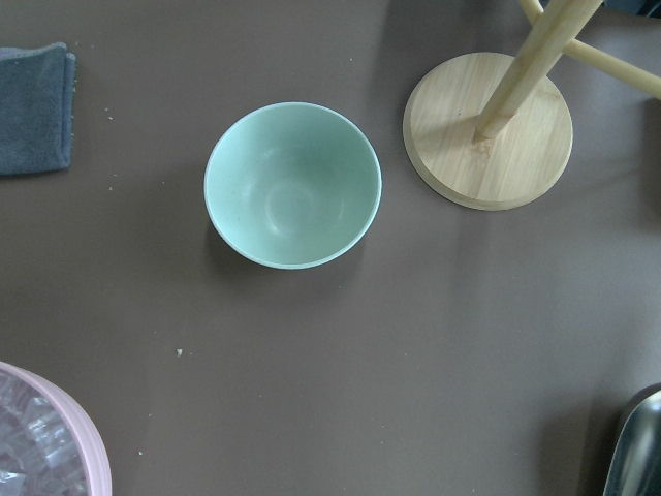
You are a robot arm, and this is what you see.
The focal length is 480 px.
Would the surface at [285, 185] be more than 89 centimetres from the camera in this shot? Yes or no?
no
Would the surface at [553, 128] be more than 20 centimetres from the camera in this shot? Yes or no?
yes
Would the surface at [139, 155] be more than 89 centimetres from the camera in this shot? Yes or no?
no
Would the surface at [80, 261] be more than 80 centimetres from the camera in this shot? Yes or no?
no
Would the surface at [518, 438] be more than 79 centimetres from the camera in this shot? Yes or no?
no
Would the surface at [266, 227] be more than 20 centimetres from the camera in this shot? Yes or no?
yes
